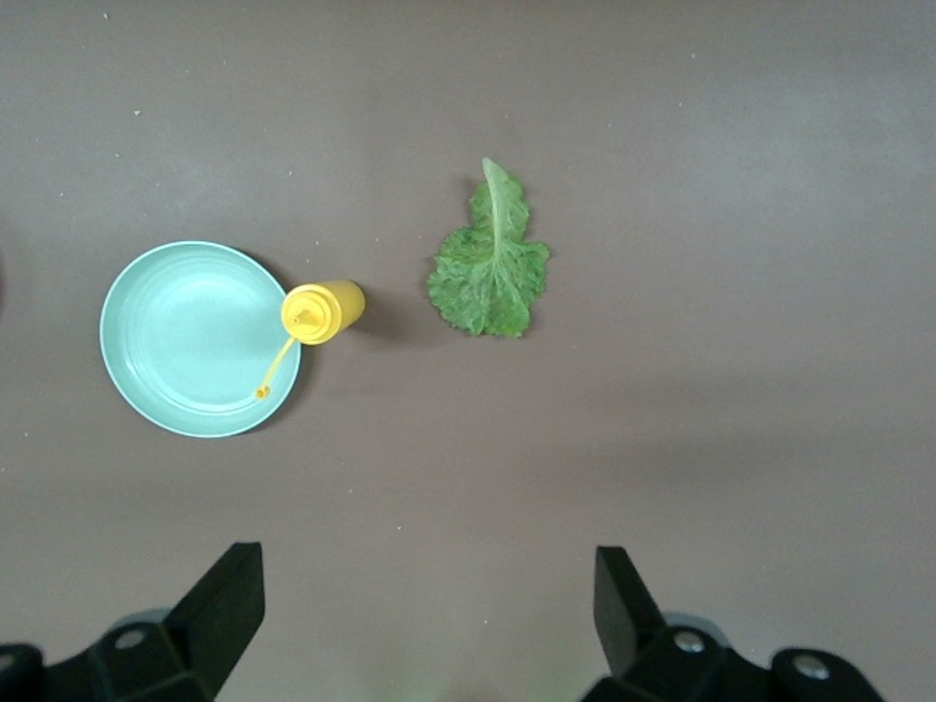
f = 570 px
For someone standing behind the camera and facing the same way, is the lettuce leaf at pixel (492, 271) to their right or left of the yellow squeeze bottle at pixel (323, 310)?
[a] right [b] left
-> [a]
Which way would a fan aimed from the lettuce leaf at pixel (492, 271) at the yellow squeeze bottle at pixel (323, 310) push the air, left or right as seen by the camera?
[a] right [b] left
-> [b]
